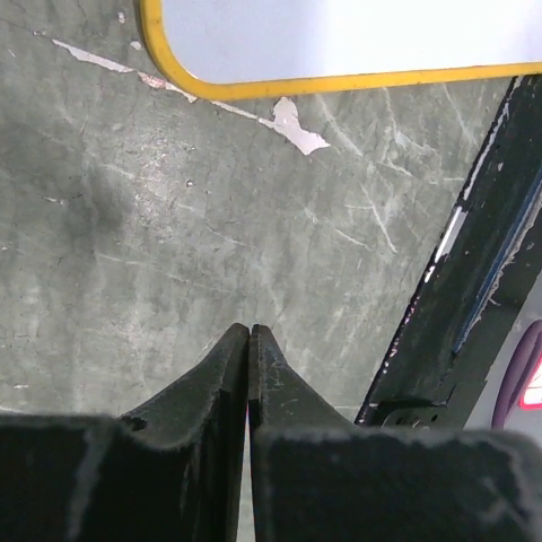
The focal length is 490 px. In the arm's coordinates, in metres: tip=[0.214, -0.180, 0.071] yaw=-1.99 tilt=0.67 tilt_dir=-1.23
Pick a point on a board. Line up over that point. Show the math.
Board: pixel (391, 32)
Where the gripper would land: (178, 256)
Gap right in the image: about 0.097 m
Gap up in the image: about 0.084 m
Image right, in the arm's axes = (cos(yaw), sin(yaw)) = (cos(-1.99), sin(-1.99)) = (-0.407, -0.913)
Image up, in the arm's axes = (-sin(yaw), cos(yaw)) = (0.913, -0.407)
Move = gap right * image right + gap up * image up = 0.097 * (-0.407, -0.913) + 0.084 * (0.913, -0.407) = (0.037, -0.123) m
Goal = tip + move = (0.214, -0.180) + (0.037, -0.123) = (0.251, -0.303) m
Distance to move = sqrt(0.037^2 + (-0.123)^2) = 0.128 m
Lined up before moving (within 0.02 m)? 0.128 >= 0.02, so no
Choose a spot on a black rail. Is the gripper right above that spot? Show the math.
Black rail: pixel (492, 226)
Where the gripper would land: (178, 256)
Gap right in the image: about 0.204 m
Gap up in the image: about -0.023 m (measured in the arm's xy plane; from this camera angle, the point appears above the landing spot)
Image right, in the arm's axes = (cos(yaw), sin(yaw)) = (cos(-1.99), sin(-1.99)) = (-0.407, -0.913)
Image up, in the arm's axes = (-sin(yaw), cos(yaw)) = (0.913, -0.407)
Move = gap right * image right + gap up * image up = 0.204 * (-0.407, -0.913) + (-0.023) * (0.913, -0.407) = (-0.104, -0.177) m
Goal = tip + move = (0.214, -0.180) + (-0.104, -0.177) = (0.110, -0.357) m
Distance to move = sqrt((-0.104)^2 + (-0.177)^2) = 0.205 m
Lined up (within 0.02 m)? 0.205 >= 0.02, so no
